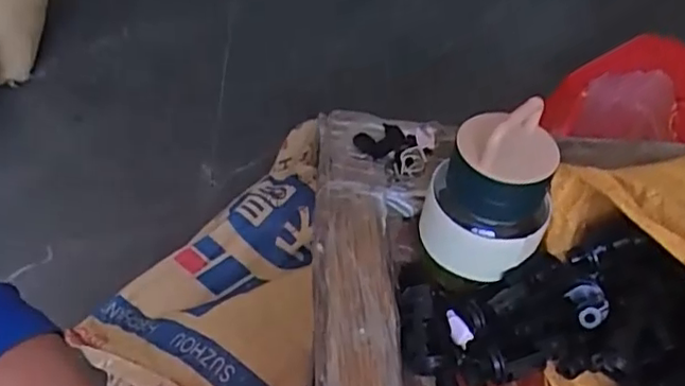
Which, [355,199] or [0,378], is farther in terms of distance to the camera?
[355,199]

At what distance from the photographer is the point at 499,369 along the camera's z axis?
38.8 centimetres

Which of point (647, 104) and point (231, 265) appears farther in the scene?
point (231, 265)

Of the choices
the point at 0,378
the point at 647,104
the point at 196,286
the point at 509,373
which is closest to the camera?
the point at 0,378

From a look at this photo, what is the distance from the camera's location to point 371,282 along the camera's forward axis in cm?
42.7

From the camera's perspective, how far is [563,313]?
405 mm

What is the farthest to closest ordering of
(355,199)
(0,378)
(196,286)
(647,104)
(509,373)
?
(196,286) → (647,104) → (355,199) → (509,373) → (0,378)

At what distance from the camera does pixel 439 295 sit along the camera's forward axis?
0.440 m

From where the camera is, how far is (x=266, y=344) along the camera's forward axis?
37.36 inches

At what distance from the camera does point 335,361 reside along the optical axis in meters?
0.387

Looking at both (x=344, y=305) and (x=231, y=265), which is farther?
(x=231, y=265)

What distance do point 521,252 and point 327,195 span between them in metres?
0.148

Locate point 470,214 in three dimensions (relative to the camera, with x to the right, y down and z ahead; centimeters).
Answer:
(7.8, 1.3, 40.2)

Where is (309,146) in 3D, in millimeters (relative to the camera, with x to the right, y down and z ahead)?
(-64, -89, 1267)

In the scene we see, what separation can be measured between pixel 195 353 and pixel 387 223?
544 mm

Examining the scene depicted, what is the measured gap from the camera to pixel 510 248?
0.405 metres

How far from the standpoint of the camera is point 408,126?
0.539 metres

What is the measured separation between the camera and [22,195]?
1625mm

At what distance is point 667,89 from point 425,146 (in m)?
0.455

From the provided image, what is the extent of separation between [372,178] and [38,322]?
0.901 ft

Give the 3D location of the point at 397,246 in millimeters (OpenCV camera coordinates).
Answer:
(38, 38, 465)

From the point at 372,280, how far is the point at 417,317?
0.043 m

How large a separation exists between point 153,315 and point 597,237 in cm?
73.8
